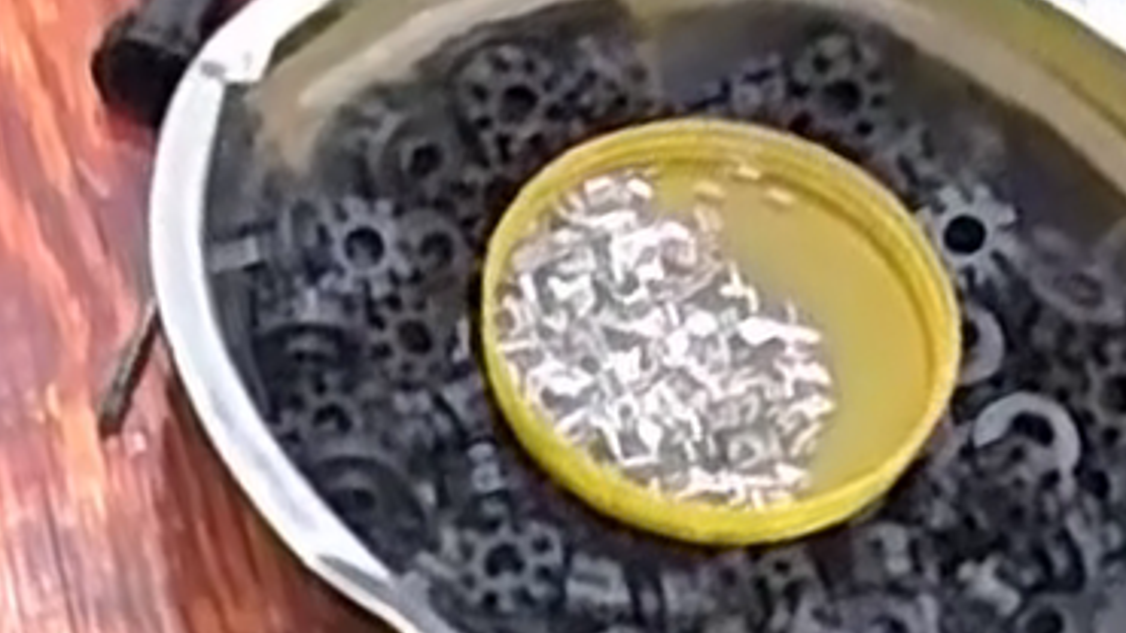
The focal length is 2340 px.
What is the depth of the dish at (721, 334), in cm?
42.6
